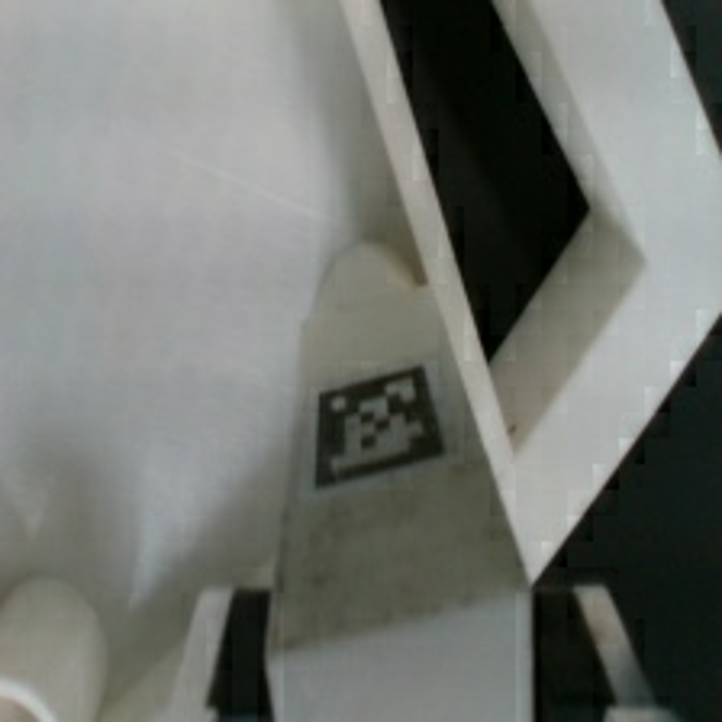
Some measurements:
Input: how far away is the white panel located at (x=162, y=291) from the camera in this shot
I need it in millimetres. No need to be exact. Leave out the unit.
Output: 124
Input: How far is the point at (x=182, y=91) from where the picture was taken, in millimetres? No need to be exact. Leave out the unit.
Output: 115
Input: Report the depth value at the point at (x=684, y=159). I need it in millimetres. No need to be exact. Leave out the unit.
Output: 114
Input: How far does the camera sit from the point at (x=452, y=117), in millimetres? No need to be exact. Leave out the unit.
Output: 133
Input: Measure the point at (x=127, y=659) to the white panel located at (x=162, y=291), straight line. I need it in millimetres. No need to be exact. Leave out the unit.
Output: 64
Input: depth from camera for the point at (x=497, y=78)
I need it in millimetres. No need to be exact. Leave out the unit.
Output: 131
